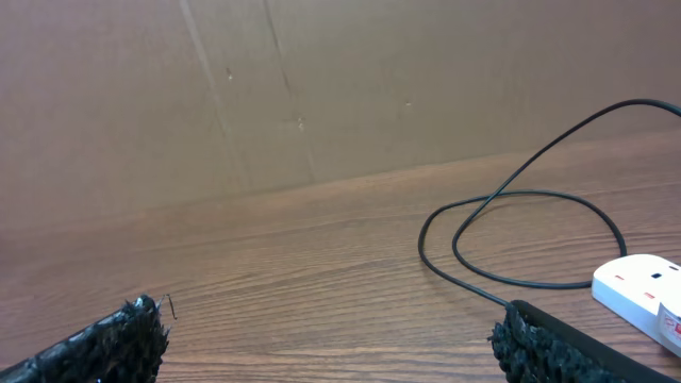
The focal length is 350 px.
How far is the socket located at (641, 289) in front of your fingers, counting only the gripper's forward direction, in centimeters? Approximately 13.6 centimetres.
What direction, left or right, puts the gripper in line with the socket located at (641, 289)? Right.
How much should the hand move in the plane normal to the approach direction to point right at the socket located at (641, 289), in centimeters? 23.1 centimetres right; 10.6 centimetres down.
